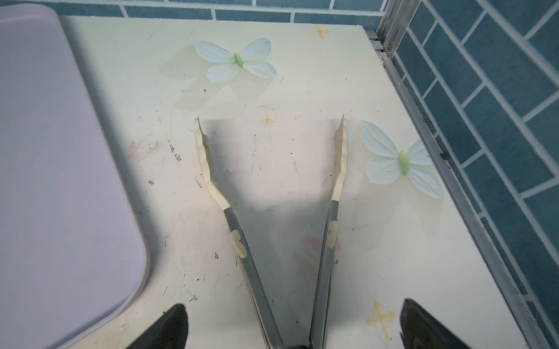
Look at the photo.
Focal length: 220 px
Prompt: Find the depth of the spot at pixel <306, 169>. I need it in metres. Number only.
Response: 0.226

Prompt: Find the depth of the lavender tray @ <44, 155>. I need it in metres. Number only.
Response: 0.206

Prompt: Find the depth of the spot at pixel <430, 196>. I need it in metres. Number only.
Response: 0.222

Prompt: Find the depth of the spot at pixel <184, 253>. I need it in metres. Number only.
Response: 0.176

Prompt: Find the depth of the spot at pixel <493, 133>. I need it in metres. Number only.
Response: 0.247

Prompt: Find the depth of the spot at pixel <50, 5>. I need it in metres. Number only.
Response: 0.319

